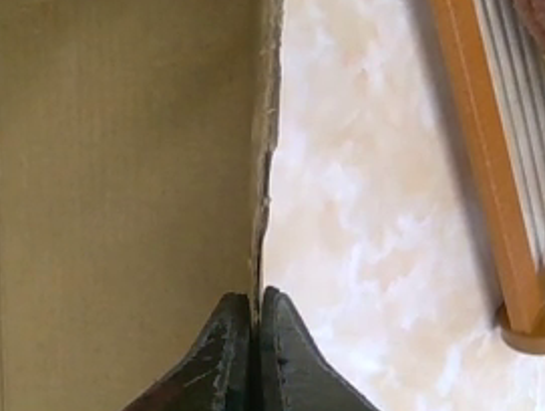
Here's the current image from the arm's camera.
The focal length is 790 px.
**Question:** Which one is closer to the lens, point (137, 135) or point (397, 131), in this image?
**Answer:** point (137, 135)

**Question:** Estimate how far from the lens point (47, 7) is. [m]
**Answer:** about 0.201 m

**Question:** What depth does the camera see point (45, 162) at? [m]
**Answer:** about 0.211 m

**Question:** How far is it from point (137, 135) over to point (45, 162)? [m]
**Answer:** about 0.035 m

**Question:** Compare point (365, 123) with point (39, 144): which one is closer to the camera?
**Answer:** point (39, 144)

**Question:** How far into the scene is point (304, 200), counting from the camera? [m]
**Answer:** about 0.308 m

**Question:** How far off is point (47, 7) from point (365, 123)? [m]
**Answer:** about 0.157 m

